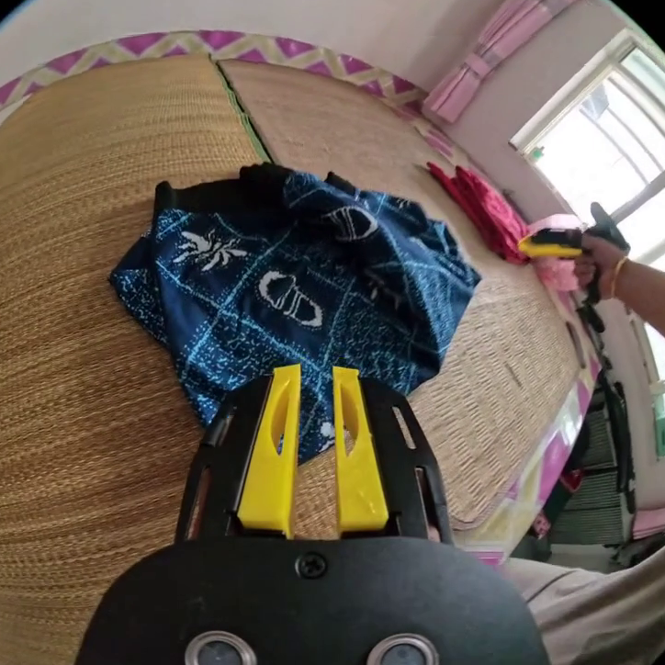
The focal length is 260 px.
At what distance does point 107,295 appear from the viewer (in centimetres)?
20.8

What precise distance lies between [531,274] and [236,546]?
1.060 m

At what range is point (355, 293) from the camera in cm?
31.9

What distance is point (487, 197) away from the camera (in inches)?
27.24

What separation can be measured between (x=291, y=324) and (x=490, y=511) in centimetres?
38.9

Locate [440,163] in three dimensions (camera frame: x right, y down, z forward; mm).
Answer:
(431, -682, 874)

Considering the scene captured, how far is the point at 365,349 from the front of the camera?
11.45 inches

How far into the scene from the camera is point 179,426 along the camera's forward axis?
7.47 inches

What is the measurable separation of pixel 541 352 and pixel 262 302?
27.05 inches

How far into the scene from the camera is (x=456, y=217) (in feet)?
2.120

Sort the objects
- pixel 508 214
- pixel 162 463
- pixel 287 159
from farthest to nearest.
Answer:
1. pixel 508 214
2. pixel 287 159
3. pixel 162 463

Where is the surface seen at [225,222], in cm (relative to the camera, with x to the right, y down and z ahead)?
(-13.0, -13.9, 29.1)

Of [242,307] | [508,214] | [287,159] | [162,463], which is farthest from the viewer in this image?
[508,214]

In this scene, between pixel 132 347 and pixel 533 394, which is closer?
pixel 132 347

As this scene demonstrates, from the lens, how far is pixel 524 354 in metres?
0.497

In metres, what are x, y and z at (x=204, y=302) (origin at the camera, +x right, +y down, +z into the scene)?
(-0.125, -0.032, 0.235)

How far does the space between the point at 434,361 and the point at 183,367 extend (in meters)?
0.289

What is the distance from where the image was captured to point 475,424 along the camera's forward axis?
0.340 metres

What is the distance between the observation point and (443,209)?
0.628 m

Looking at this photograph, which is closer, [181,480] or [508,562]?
[181,480]

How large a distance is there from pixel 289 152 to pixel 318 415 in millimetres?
508

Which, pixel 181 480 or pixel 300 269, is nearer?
pixel 181 480

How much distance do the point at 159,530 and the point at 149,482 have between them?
0.043 m
